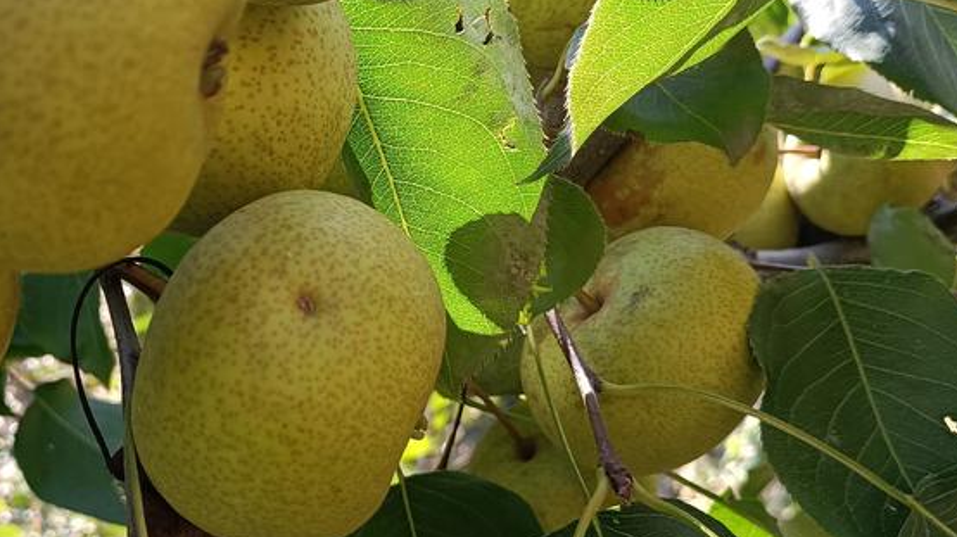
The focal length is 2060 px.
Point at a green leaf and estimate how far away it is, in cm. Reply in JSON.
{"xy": [449, 121], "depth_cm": 43.6}
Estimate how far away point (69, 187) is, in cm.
32.3
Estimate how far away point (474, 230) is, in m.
0.43
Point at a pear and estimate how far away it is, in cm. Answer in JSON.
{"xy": [287, 370], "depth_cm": 38.5}
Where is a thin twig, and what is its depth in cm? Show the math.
Location: (591, 406)
Edges: (555, 309), (627, 499)
Span in pixels = √((627 − 555)² + (499 − 309)²) = 203 px
Physical span ≈ 4.8 cm
Distance = focal length × physical span / span in pixels = 2060 × 4.8 / 203 = 48.7 cm
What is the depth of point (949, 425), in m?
0.51
